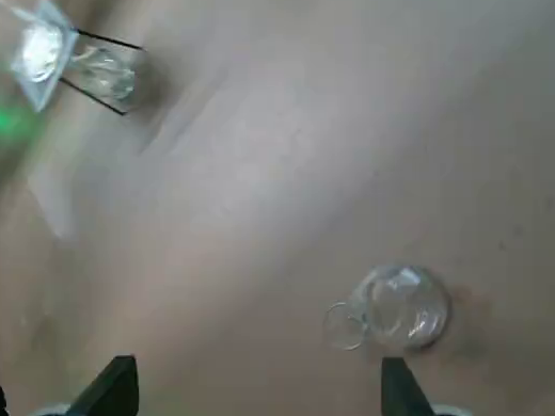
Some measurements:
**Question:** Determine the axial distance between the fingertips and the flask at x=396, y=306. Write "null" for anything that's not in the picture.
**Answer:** 270 millimeters

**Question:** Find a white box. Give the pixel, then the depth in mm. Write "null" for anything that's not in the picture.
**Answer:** null

